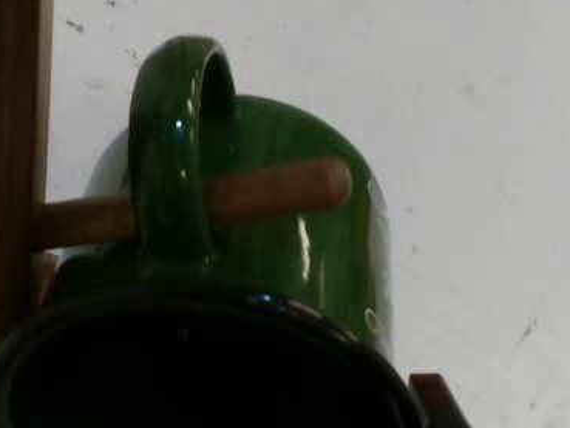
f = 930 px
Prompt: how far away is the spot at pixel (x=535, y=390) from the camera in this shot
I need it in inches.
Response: In camera coordinates, the spot at pixel (x=535, y=390) has a depth of 14.6 in.

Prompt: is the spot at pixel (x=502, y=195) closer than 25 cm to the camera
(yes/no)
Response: No

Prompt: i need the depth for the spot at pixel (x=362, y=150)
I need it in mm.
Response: The range from the camera to the spot at pixel (x=362, y=150) is 424 mm.

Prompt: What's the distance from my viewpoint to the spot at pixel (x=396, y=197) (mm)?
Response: The estimated depth of the spot at pixel (x=396, y=197) from the camera is 412 mm.

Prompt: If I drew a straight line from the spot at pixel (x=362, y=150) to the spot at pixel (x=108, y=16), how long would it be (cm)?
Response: In the real scene, the spot at pixel (x=362, y=150) and the spot at pixel (x=108, y=16) are separated by 13.1 cm, point to point.

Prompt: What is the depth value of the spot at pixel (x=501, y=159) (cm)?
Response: Looking through the camera, the spot at pixel (x=501, y=159) is about 44.2 cm away.

